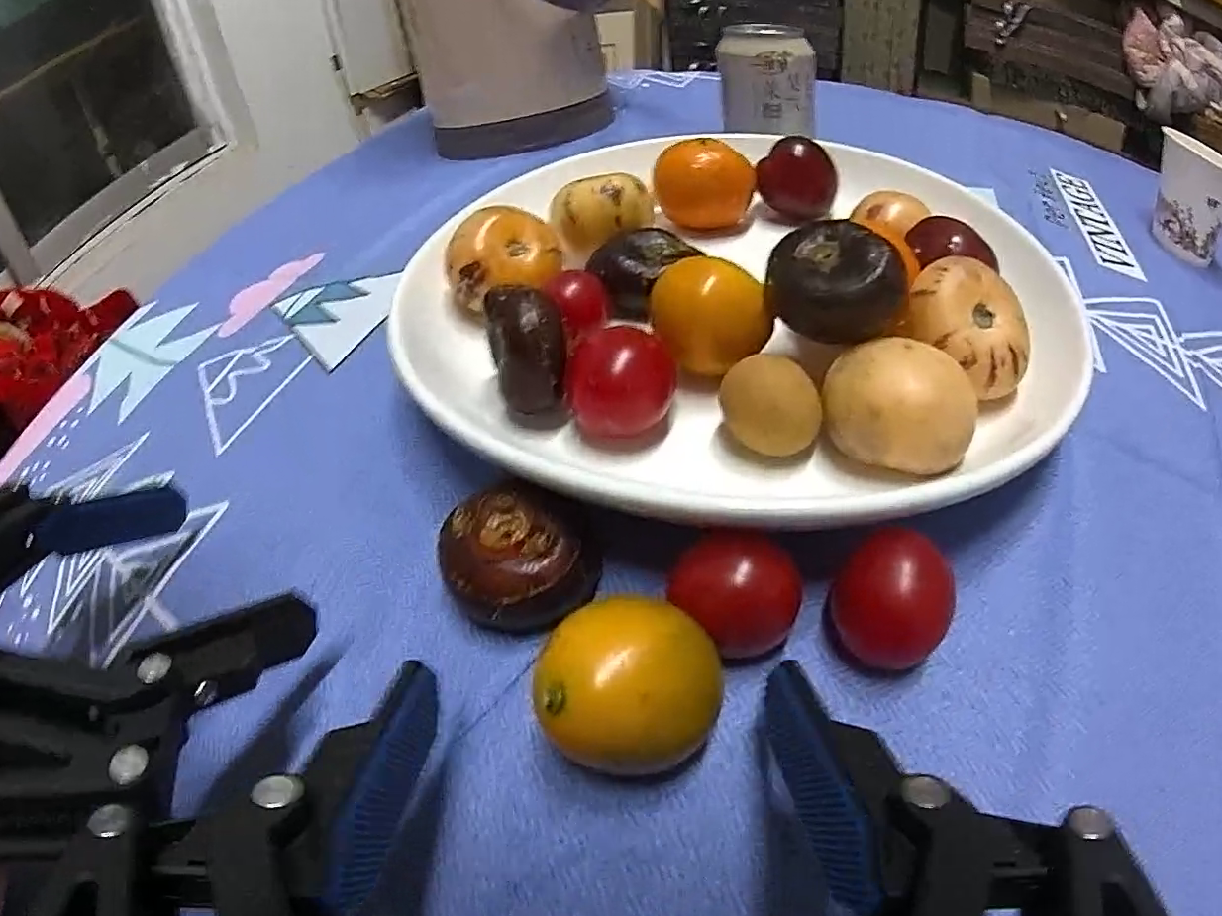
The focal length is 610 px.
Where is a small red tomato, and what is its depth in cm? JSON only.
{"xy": [737, 584], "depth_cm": 12.7}
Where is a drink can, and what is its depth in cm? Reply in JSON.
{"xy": [764, 61], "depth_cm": 29.1}
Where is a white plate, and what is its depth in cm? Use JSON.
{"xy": [693, 472], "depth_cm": 16.8}
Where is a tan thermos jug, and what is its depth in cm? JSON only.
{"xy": [467, 17], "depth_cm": 32.4}
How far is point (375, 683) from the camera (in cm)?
15.0
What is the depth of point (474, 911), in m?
0.111
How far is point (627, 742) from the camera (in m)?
0.107
